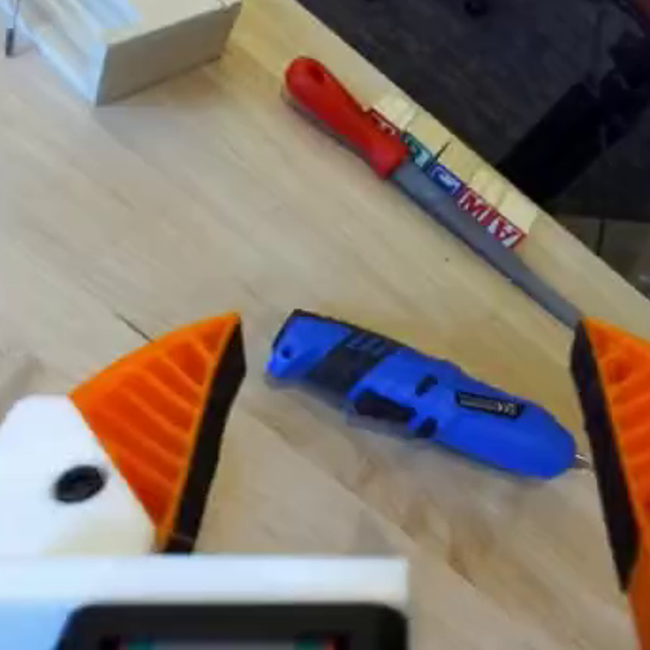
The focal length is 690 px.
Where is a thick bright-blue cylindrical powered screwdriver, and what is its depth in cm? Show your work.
Position in the image: (395, 385)
Edge pixels: (275, 338), (579, 459)
Apparent size = √((579 - 275)² + (459 - 338)²) = 327 px
Physical size ≈ 20.4 cm
Distance from the camera = focal length · physical size / apparent size = 690 · 20.4 / 327 = 43.0 cm
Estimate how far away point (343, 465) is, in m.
0.396
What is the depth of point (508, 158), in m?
1.670
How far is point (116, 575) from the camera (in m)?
0.097
